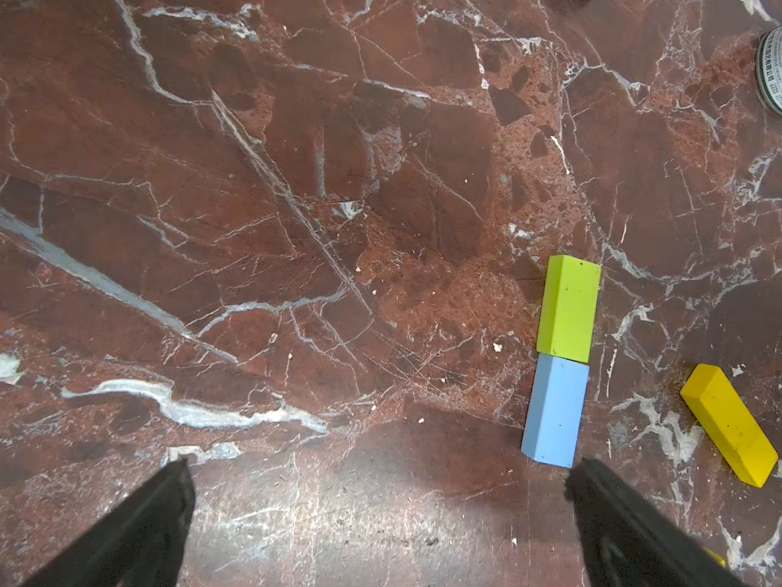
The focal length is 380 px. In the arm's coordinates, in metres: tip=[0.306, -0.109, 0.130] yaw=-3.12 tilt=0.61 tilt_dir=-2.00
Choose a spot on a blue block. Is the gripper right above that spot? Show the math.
Blue block: pixel (556, 409)
Going straight down, the gripper lands at: (319, 380)
Gap right in the picture ≈ 0.144 m
Gap up in the picture ≈ -0.023 m
Picture right, in the arm's axes = (cos(yaw), sin(yaw)) = (cos(-3.12), sin(-3.12)) = (-1.000, -0.022)
Picture up, in the arm's axes = (-sin(yaw), cos(yaw)) = (0.022, -1.000)
Move = gap right * picture right + gap up * picture up = 0.144 * (-1.000, -0.022) + (-0.023) * (0.022, -1.000) = (-0.145, 0.020) m
Target = tip + move = (0.306, -0.109) + (-0.145, 0.020) = (0.161, -0.089) m
Length of the move = sqrt((-0.145)^2 + 0.020^2) = 0.146 m
Lined up (within 0.02 m)? 0.146 >= 0.02, so no
